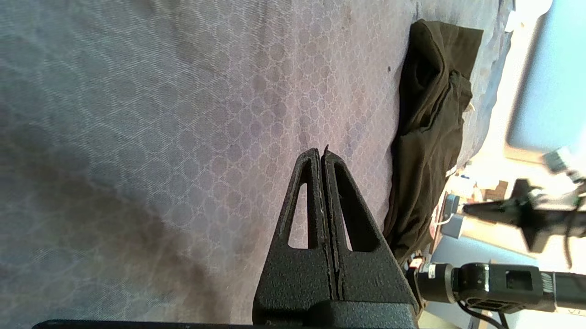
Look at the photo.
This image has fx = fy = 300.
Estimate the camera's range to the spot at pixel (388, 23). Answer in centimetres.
21.2 cm
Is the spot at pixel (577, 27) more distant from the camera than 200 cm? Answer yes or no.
no
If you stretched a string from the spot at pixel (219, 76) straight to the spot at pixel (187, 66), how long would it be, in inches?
0.5 in
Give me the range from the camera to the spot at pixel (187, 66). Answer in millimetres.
93 mm
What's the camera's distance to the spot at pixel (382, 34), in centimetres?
20.6 cm
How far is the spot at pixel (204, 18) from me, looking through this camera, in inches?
3.7 in
